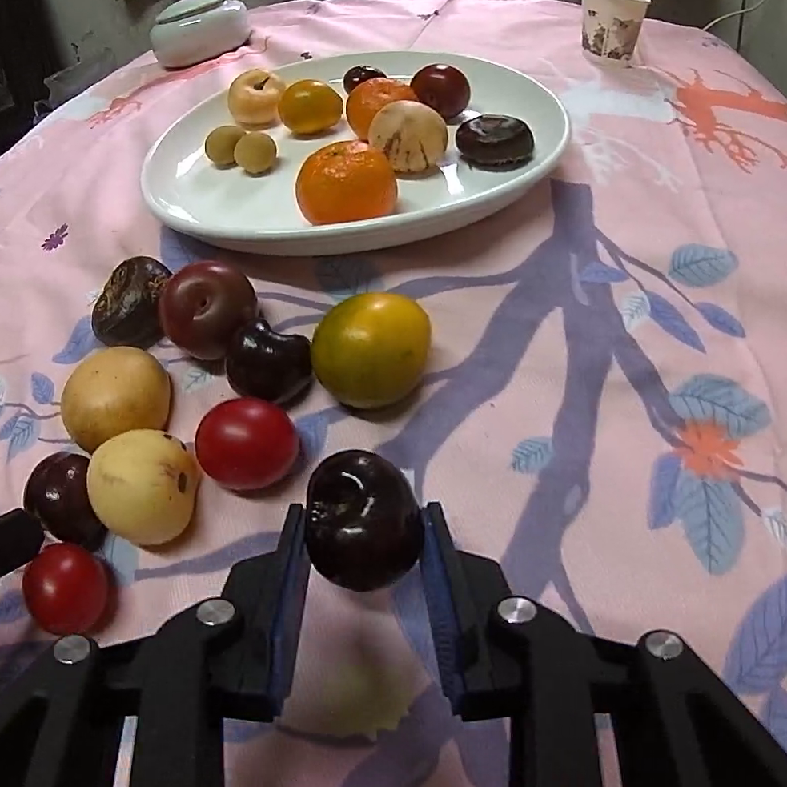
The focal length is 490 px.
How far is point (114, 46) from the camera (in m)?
1.141
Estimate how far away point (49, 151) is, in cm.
40.5
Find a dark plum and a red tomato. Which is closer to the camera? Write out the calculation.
Dark plum: at (364, 536), depth ≈ 10.3 cm
Red tomato: at (246, 444), depth ≈ 14.5 cm
Depths: 10.3 < 14.5
Closer to the camera: dark plum
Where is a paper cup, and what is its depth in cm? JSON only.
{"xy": [612, 24], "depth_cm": 32.4}
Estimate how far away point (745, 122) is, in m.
0.270
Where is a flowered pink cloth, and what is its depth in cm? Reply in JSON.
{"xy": [735, 320], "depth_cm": 17.1}
